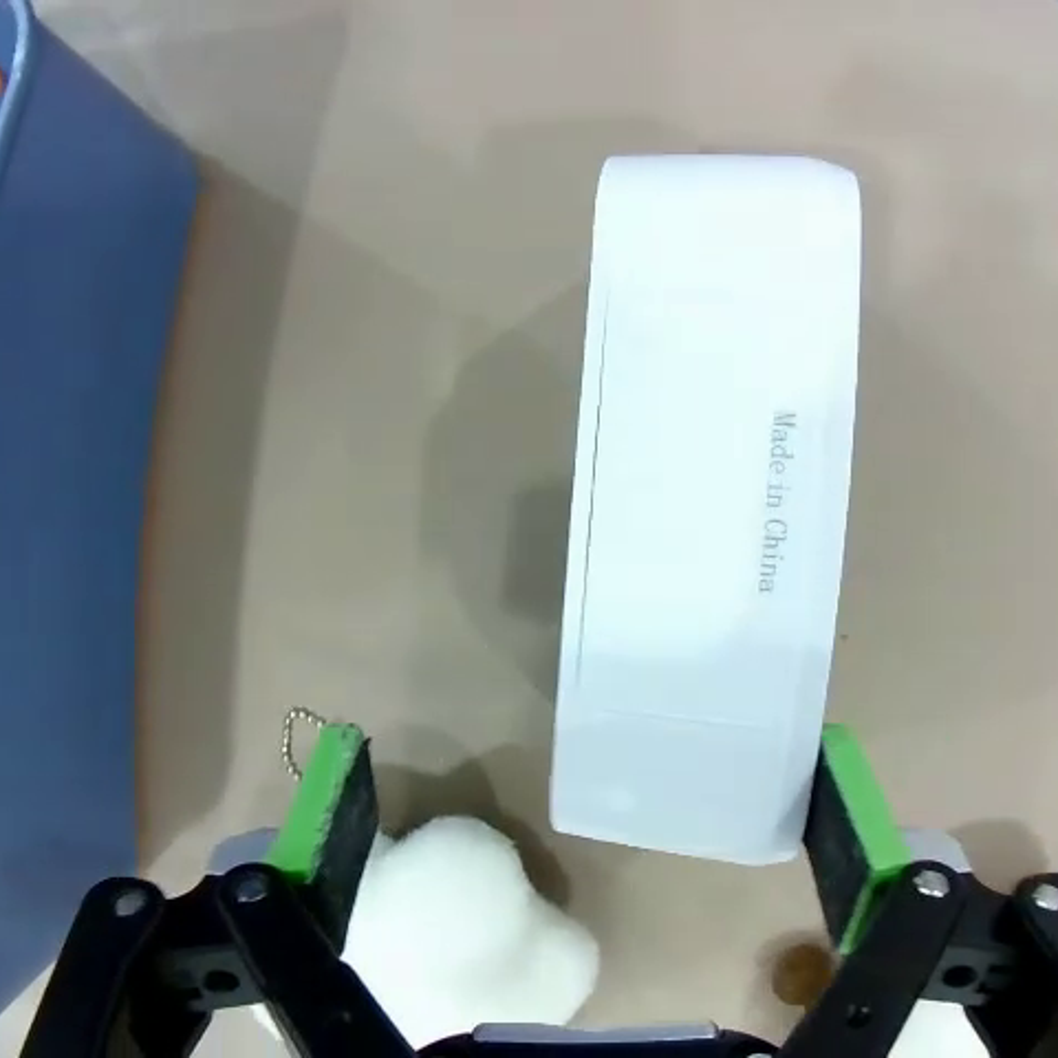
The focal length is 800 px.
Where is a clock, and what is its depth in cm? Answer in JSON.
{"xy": [715, 483], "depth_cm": 12.9}
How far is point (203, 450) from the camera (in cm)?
21.6
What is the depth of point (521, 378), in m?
0.20
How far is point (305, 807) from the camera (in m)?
0.11
